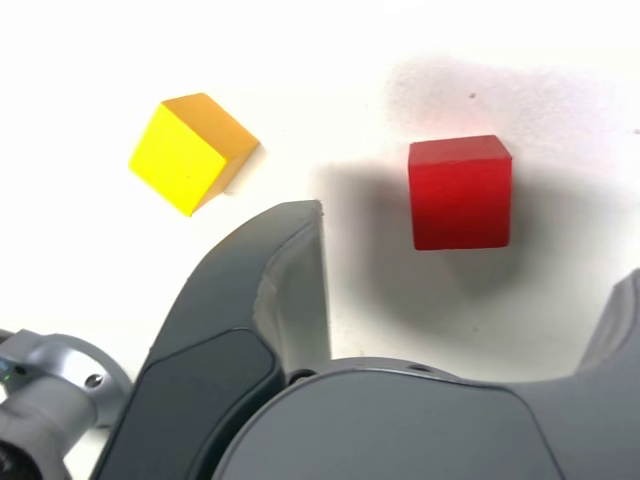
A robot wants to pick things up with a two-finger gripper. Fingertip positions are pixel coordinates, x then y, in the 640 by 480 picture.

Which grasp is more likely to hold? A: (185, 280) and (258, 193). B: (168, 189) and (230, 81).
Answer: B

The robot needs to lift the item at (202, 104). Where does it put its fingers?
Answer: [[140, 95], [263, 205]]

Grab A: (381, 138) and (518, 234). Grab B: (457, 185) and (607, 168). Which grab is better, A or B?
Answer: A

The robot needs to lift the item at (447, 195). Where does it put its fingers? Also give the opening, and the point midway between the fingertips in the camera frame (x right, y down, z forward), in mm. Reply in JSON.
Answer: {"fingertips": [[389, 188], [526, 178]], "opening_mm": 63, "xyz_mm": [66, -27, 188]}

